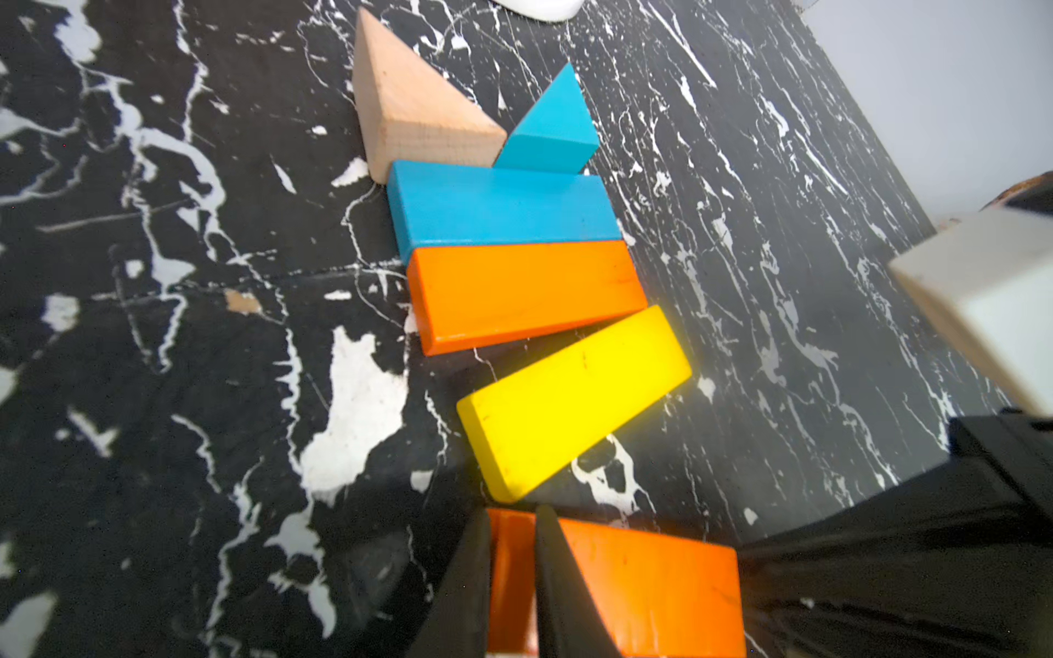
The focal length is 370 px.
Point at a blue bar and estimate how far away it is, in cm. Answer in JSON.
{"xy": [455, 206], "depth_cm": 12.1}
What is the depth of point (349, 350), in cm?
10.6
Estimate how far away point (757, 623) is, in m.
0.118
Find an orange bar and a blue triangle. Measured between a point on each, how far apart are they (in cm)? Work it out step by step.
Orange bar: at (499, 293), depth ≈ 11.8 cm
Blue triangle: at (553, 140), depth ≈ 13.0 cm
Gap across the image ≈ 5.5 cm
Depth gap = 13.0 - 11.8 = 1.2 cm
Total distance = sqrt(gap across the image^2 + depth gap^2) = sqrt(5.5^2 + 1.2^2) = 5.6 cm
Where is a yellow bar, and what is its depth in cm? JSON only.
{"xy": [543, 414], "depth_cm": 11.1}
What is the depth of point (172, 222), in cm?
9.7
